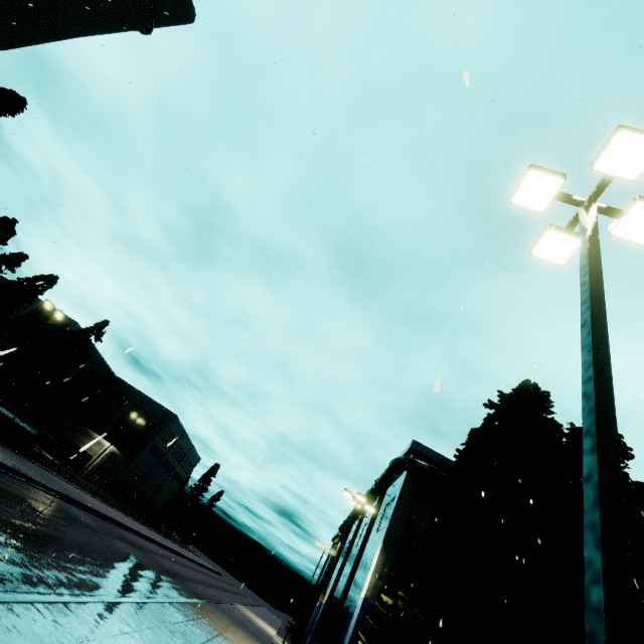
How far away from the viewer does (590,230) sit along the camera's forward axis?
5.09 meters

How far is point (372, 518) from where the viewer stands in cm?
3116

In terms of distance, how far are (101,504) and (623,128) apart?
4417cm

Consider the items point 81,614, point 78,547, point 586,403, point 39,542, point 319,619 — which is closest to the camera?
point 586,403

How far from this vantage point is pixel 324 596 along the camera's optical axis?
4191cm

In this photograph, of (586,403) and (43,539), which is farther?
(43,539)

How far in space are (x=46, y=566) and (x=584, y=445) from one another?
14.3m

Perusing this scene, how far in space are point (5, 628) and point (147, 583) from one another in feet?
49.8

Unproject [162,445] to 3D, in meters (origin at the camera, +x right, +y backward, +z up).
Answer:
(-29.87, -60.31, -23.09)

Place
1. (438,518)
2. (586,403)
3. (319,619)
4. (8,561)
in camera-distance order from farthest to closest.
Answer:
(319,619) → (438,518) → (8,561) → (586,403)

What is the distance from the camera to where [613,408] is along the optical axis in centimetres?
295

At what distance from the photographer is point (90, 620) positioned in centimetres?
771

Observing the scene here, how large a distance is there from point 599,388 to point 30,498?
23213 mm

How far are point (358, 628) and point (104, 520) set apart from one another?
21.7 meters

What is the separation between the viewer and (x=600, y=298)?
399cm

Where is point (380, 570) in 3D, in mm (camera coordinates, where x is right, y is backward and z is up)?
(3748, -20500, -15791)

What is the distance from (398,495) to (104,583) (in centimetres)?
1810

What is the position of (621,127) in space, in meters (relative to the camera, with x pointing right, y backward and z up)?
(4.69, -5.05, 3.05)

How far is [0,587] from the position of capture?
7027mm

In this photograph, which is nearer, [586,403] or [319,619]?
[586,403]

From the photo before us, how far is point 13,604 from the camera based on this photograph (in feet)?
20.1

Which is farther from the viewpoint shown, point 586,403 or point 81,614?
point 81,614

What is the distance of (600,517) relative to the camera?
233 cm
